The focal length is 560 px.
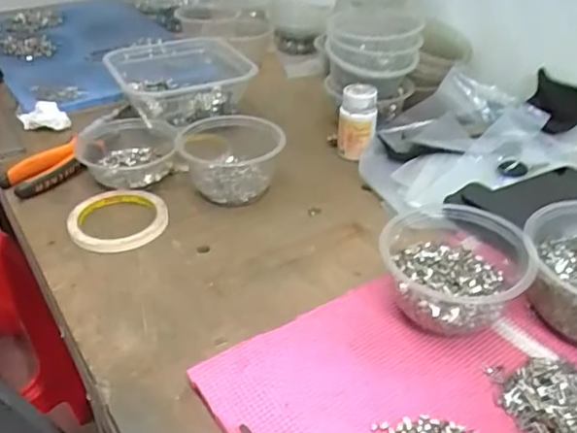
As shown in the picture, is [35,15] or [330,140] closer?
[330,140]

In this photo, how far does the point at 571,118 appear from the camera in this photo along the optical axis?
68.2cm

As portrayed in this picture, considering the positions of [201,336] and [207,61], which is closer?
[201,336]

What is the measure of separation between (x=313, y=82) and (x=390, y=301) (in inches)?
19.71

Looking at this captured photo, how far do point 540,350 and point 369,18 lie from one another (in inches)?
20.50

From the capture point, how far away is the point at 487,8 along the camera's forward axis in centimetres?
84.6

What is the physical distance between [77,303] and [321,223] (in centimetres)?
24.8

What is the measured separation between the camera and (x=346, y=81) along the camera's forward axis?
66.9 cm

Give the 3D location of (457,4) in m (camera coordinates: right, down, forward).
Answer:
(0.253, -0.319, 0.835)

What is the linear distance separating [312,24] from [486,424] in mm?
736

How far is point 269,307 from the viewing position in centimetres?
46.9

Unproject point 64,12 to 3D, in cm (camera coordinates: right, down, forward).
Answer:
(-44.5, -40.6, 110.5)

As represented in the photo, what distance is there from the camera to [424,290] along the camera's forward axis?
0.426 meters

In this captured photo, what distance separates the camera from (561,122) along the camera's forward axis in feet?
2.258

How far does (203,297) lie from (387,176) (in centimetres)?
25.6

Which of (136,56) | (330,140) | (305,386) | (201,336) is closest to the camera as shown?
(305,386)

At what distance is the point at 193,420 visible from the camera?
38.9 centimetres

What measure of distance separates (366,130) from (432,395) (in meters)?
0.348

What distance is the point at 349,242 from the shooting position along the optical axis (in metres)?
0.544

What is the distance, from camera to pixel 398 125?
0.712 meters

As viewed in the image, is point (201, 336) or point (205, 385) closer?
point (205, 385)

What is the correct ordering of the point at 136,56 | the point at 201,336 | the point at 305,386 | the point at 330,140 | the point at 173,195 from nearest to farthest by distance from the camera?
the point at 305,386 → the point at 201,336 → the point at 173,195 → the point at 330,140 → the point at 136,56

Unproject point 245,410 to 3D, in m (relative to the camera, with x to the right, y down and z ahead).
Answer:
(-0.030, 0.133, 0.381)
